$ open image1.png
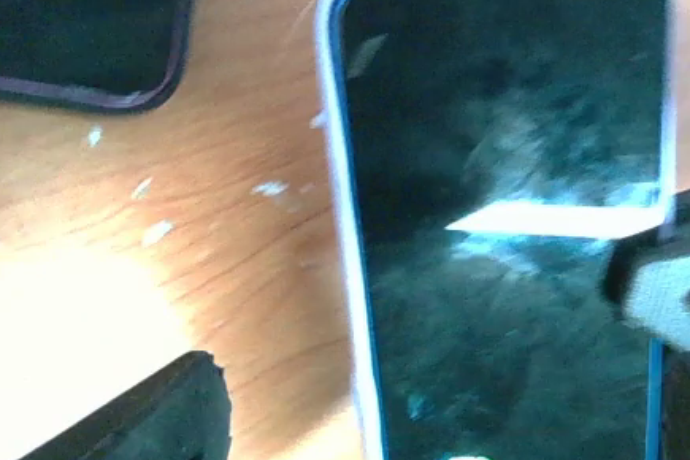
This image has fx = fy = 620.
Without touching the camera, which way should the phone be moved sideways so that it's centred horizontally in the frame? left
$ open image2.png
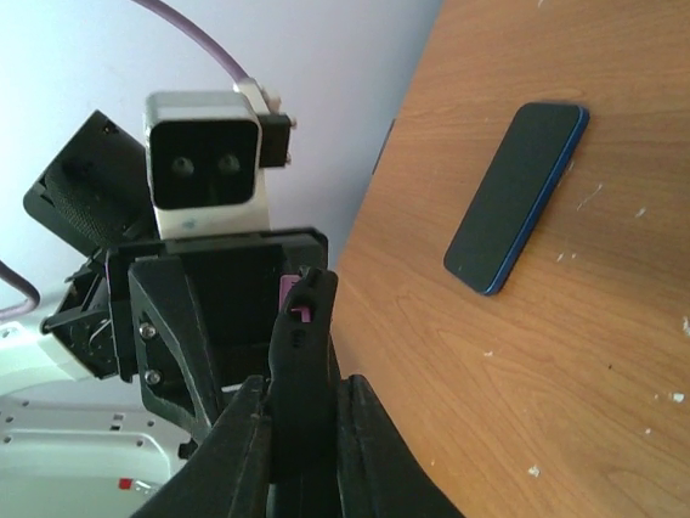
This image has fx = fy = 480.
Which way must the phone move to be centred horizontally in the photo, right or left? left
